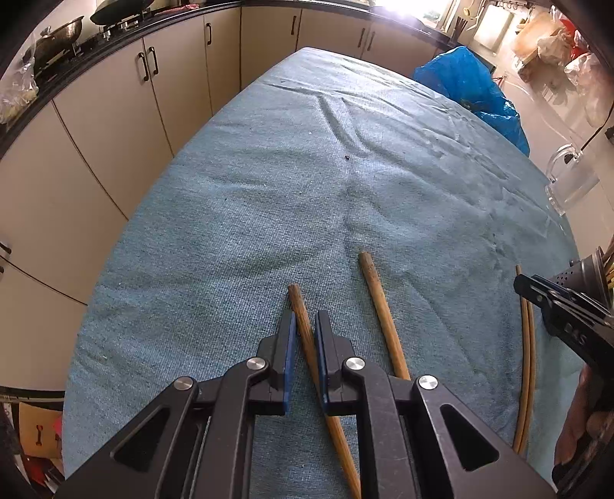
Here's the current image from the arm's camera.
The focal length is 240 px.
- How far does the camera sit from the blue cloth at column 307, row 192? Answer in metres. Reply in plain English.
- The estimated depth of the blue cloth at column 307, row 192 from the camera is 0.165 metres.
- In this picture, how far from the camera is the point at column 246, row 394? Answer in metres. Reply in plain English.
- The point at column 246, row 394 has a depth from the camera of 0.064 metres.
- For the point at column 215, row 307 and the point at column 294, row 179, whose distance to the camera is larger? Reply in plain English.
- Checking the point at column 215, row 307 against the point at column 294, row 179, the farther from the camera turns out to be the point at column 294, row 179.
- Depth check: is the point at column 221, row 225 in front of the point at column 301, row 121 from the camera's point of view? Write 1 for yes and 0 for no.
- 1
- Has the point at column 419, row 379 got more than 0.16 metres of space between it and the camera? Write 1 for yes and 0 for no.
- 0
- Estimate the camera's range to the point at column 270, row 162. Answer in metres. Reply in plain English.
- Along the camera's viewing axis, the point at column 270, row 162 is 0.172 metres out.
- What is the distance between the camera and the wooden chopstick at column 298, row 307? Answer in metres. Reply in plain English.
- The depth at the wooden chopstick at column 298, row 307 is 0.127 metres.
